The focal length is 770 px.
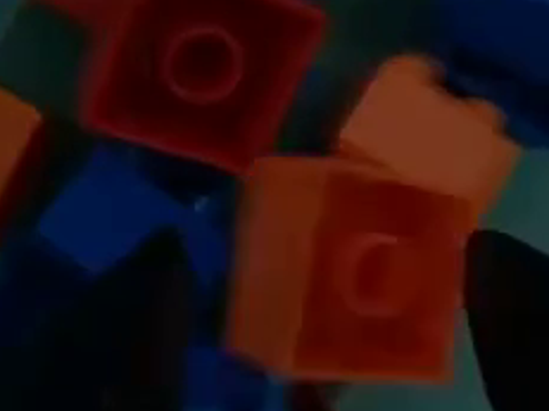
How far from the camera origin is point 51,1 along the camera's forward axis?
132 millimetres

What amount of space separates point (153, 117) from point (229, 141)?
0.01 meters

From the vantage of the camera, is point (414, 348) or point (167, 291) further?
point (414, 348)

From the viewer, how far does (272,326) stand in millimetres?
123

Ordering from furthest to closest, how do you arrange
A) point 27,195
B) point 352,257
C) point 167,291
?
point 27,195 > point 352,257 > point 167,291

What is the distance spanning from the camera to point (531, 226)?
185mm

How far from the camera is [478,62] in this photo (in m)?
0.15

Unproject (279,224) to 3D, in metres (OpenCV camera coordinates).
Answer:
(0.001, 0.003, 0.125)

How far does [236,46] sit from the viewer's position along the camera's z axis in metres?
0.12

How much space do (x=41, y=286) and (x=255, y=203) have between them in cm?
4.2

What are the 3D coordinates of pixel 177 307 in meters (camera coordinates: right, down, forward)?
(-0.011, 0.012, 0.090)

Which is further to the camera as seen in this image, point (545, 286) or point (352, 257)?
point (352, 257)

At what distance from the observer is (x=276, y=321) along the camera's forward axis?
122 millimetres

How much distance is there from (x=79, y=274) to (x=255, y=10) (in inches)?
2.20

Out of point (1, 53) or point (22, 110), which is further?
point (1, 53)

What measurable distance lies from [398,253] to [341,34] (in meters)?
0.06

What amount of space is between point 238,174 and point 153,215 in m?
0.02

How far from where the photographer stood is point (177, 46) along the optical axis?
12.1cm

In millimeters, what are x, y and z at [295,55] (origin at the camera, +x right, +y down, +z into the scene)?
(4, -25, 127)

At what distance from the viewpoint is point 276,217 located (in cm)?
12.6

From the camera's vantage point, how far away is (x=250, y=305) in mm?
128

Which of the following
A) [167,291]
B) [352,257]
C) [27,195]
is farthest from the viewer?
[27,195]

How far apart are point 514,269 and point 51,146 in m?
0.10
